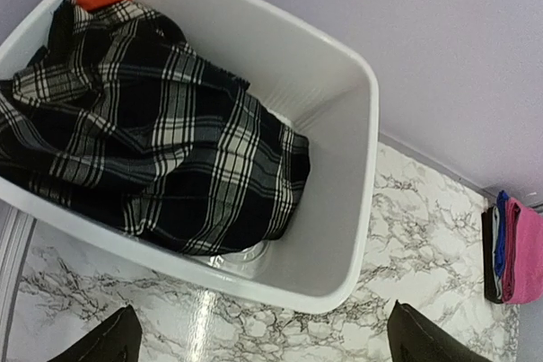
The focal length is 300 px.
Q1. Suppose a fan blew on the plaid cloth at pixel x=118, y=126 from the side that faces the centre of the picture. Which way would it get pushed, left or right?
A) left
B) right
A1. A)

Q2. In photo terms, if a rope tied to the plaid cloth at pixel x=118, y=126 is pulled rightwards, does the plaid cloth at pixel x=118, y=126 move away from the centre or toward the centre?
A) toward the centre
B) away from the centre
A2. A)

